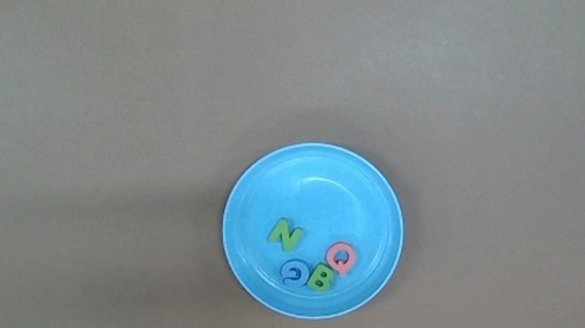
Is the breadth of the blue plate at pixel (314, 181) smaller than 0.08 m? (Y/N) Answer: N.
